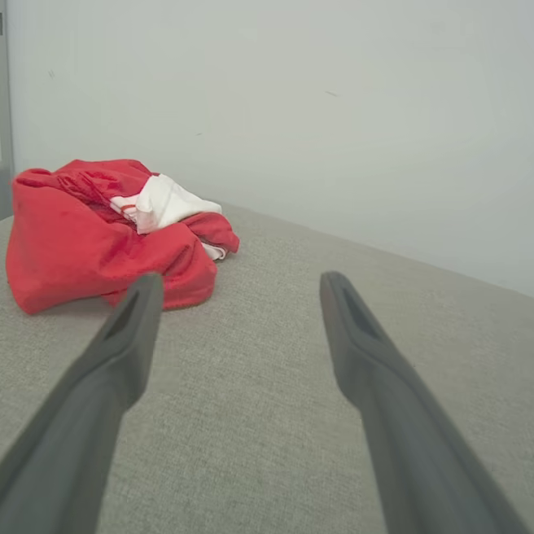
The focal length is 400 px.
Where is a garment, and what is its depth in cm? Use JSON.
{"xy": [86, 245], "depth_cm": 27.1}
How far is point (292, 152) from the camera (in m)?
0.67
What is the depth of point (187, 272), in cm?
31.0
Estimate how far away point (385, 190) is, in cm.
65.9
